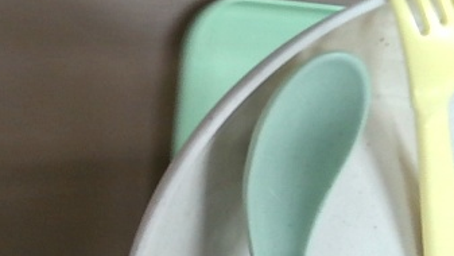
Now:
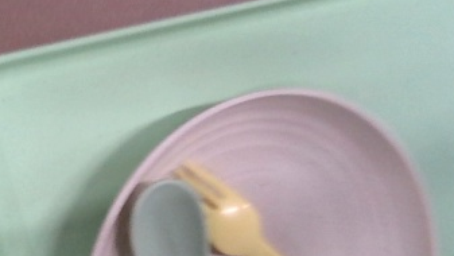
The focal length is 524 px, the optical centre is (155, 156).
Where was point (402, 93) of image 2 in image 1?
hidden
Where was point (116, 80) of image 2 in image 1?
[290, 37]
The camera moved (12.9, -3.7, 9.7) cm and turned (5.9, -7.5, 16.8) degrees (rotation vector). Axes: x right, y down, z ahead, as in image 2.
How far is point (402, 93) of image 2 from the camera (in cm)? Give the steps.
In image 1: hidden, so can't triangulate
Estimated depth ≈ 29.9 cm
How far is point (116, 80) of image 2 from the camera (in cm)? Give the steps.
In image 1: (290, 37)
Lens distortion: small
Without the rotation = (290, 37) rotated by (-5.9, 7.5, -16.8) degrees = (328, 44)
Shift in x = 328 - 116 = 212 px
Pixels from centre = 328 - 155 = 173 px
Depth = (focal length · move right - pixels from centre · move ahead) / shift = (524 · 12.9 - 173 · 9.7) / 212 = (6759.6 - 1678.1) / 212 = 5081.5 / 212 = 24.0 cm
